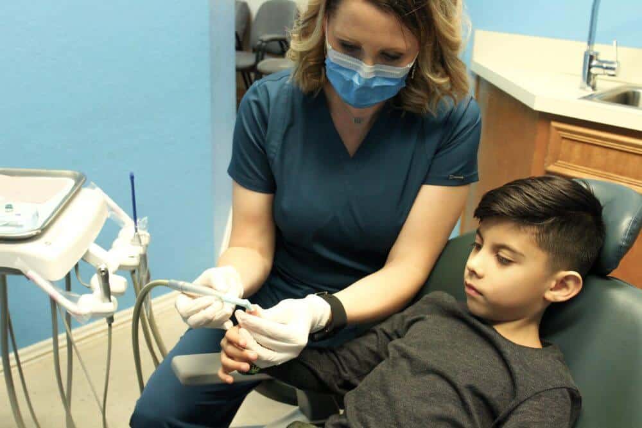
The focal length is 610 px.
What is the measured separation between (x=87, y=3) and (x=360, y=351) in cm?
125

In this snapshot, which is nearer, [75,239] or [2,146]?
[75,239]

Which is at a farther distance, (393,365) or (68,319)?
(68,319)

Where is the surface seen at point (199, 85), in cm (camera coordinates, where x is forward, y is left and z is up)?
(205, 40, 43)

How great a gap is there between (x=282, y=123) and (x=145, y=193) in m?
0.91

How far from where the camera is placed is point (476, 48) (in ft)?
9.06

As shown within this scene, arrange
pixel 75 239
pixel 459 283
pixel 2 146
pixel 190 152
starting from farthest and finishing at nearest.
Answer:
pixel 190 152 > pixel 2 146 > pixel 459 283 > pixel 75 239

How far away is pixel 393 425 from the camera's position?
969mm

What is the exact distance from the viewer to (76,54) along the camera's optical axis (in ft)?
5.70

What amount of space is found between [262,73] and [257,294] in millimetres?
2843

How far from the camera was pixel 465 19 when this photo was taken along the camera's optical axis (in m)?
1.24

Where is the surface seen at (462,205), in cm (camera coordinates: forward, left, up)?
(129, -30, 2)

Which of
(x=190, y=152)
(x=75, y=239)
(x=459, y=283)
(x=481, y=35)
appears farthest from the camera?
(x=481, y=35)

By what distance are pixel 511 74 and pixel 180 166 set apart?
1.29m

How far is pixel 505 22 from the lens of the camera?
2.62 metres

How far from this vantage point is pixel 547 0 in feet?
8.04

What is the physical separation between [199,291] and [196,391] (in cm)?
28

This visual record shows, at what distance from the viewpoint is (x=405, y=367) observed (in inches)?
40.9

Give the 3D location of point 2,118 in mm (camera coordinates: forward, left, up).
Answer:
(1674, 869, 260)

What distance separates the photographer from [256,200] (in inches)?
51.0

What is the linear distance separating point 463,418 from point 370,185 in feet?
1.62

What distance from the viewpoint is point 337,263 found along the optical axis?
1.30 metres

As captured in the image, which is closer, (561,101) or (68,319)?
(68,319)
